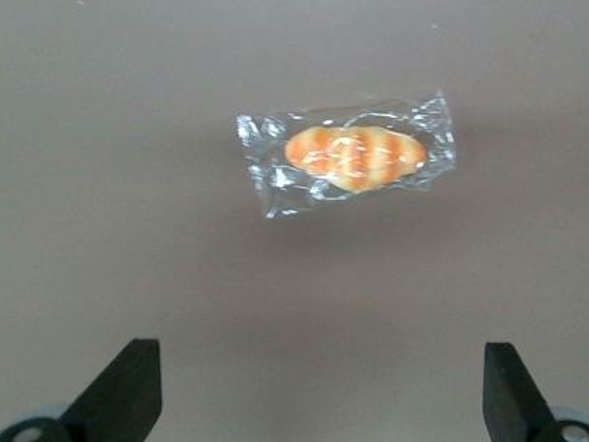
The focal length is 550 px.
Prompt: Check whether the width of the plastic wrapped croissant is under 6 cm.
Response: No.

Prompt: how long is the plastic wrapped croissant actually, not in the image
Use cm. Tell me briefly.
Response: I'd guess 20 cm.

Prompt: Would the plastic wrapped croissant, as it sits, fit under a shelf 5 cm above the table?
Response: Yes.

